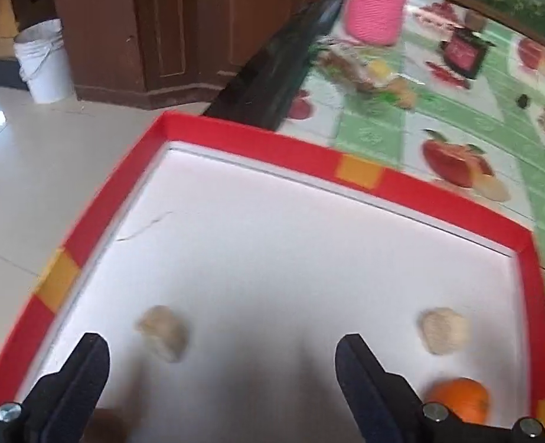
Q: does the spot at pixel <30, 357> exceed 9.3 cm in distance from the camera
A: Yes.
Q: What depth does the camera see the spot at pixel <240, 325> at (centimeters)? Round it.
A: 16 cm.
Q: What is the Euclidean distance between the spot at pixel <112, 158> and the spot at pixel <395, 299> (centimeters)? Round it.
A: 131 cm.
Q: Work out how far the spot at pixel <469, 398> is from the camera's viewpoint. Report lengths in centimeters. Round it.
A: 13 cm.
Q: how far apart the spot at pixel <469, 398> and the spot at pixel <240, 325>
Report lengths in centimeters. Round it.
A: 11 cm.
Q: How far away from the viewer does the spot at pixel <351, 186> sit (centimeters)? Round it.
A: 22 cm.
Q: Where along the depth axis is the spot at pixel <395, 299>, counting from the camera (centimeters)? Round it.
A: 19 cm.
